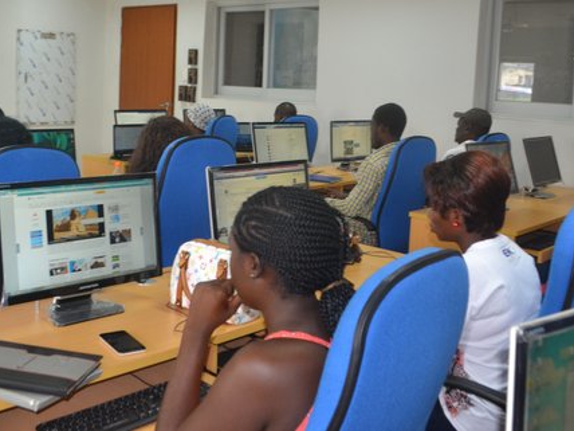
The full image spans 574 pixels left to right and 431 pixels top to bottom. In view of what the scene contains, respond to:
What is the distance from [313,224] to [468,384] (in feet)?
2.61

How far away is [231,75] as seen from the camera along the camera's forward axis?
8895 mm

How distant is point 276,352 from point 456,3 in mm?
5594

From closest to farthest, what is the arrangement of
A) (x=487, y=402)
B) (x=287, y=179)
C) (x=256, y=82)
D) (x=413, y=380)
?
(x=413, y=380)
(x=487, y=402)
(x=287, y=179)
(x=256, y=82)

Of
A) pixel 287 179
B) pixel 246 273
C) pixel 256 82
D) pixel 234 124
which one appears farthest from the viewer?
pixel 256 82

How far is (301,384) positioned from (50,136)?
13.0 feet

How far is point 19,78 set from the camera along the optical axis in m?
8.94

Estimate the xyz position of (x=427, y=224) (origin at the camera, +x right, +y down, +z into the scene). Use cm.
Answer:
(74, 5, 390)

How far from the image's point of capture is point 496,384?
6.37ft

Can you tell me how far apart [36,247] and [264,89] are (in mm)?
6672

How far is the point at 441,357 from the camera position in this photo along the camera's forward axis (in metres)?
1.24

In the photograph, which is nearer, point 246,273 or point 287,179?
point 246,273

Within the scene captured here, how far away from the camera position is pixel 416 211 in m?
4.08

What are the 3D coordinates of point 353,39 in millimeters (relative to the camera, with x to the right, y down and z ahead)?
(642, -1697, 7134)

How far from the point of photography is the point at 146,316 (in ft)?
6.97

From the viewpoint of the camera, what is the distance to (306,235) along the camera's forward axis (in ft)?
4.48

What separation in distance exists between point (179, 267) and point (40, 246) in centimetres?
38

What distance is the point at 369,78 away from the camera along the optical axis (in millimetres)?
7016

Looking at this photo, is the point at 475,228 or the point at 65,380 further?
the point at 475,228

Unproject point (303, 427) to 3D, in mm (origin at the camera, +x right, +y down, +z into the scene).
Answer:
(28, 347, 1214)

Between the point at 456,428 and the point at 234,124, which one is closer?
the point at 456,428

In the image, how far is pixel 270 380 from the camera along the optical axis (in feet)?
3.96

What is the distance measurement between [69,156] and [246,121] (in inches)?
233
